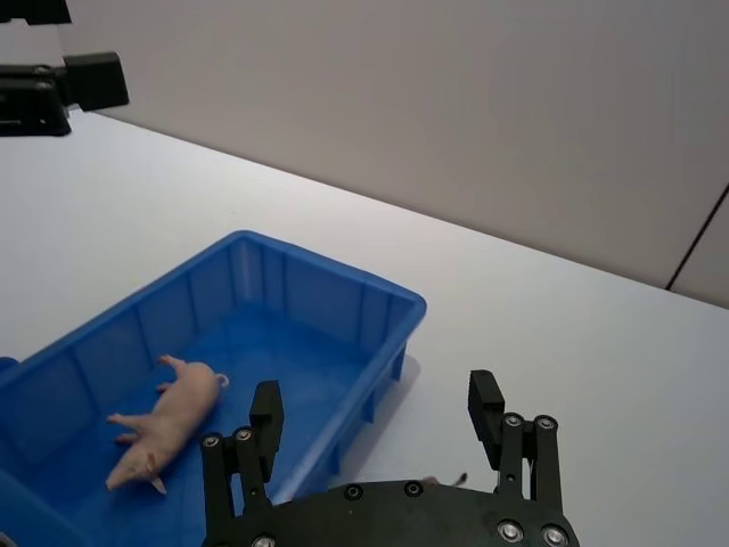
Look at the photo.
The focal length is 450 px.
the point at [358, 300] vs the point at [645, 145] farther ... the point at [645, 145]
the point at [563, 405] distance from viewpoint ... 353 millimetres
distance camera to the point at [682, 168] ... 432 millimetres
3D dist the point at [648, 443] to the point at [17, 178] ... 736 millimetres
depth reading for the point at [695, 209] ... 444 millimetres
